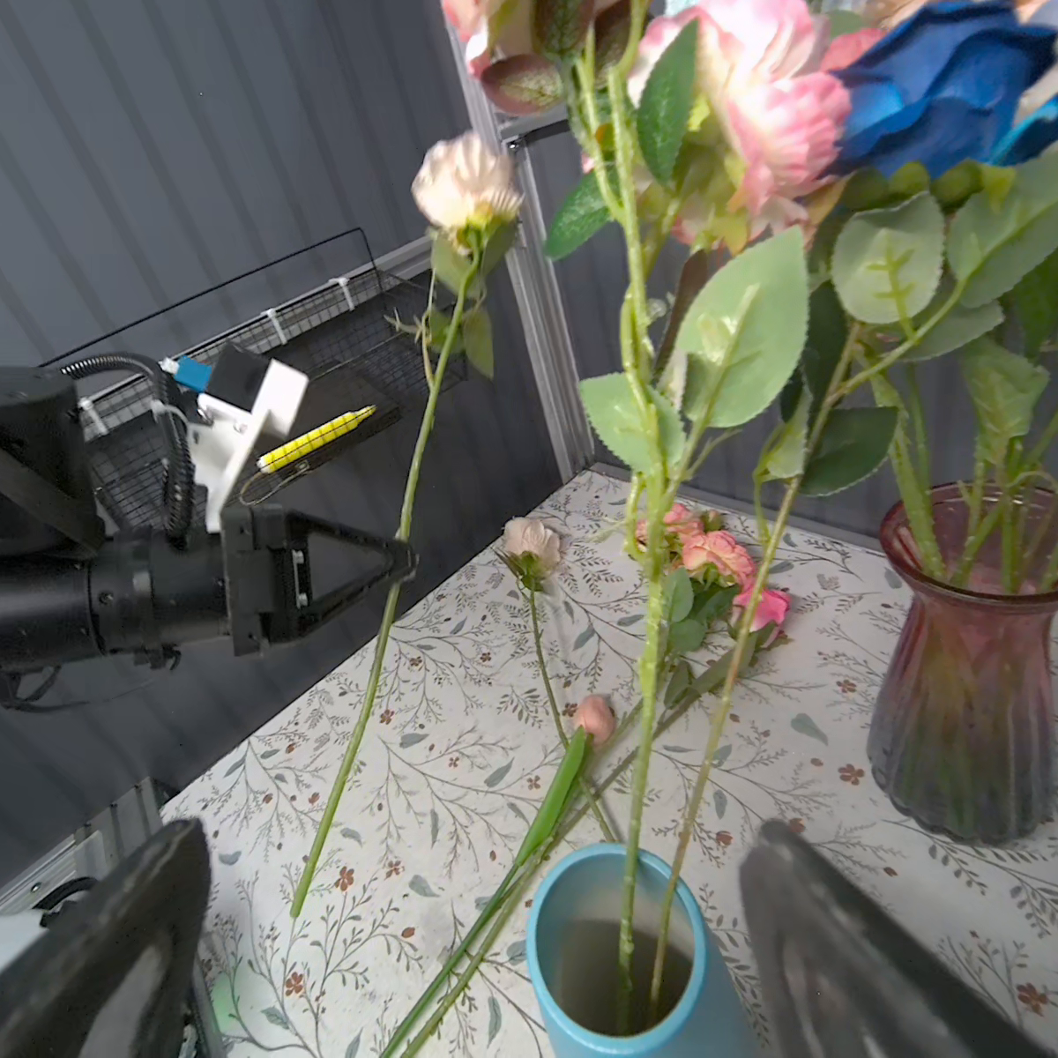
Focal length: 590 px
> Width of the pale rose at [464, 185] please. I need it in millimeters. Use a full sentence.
The real width of the pale rose at [464, 185] is roughly 63 mm.
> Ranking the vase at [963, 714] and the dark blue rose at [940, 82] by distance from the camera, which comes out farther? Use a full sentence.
Seen from the camera, of the vase at [963, 714] and the dark blue rose at [940, 82] the further one is the vase.
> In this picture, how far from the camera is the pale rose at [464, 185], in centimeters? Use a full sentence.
From the lens, the pale rose at [464, 185] is about 35.8 cm away.
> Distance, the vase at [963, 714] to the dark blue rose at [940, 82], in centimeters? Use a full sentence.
The Euclidean distance from the vase at [963, 714] to the dark blue rose at [940, 82] measures 32.4 cm.
